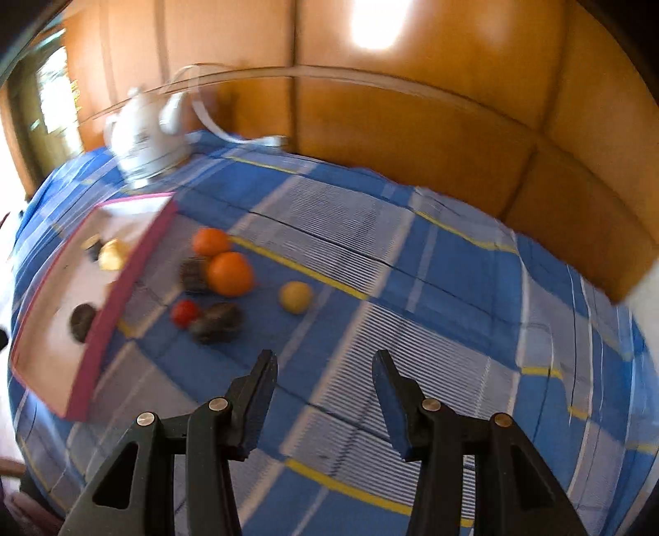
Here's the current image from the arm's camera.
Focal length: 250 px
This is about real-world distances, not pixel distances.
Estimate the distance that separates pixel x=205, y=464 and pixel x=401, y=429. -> around 6 cm
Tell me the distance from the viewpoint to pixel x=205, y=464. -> around 5 cm
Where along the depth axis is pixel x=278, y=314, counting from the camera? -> around 22 cm
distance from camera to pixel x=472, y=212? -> around 33 cm
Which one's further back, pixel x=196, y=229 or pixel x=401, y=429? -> pixel x=196, y=229
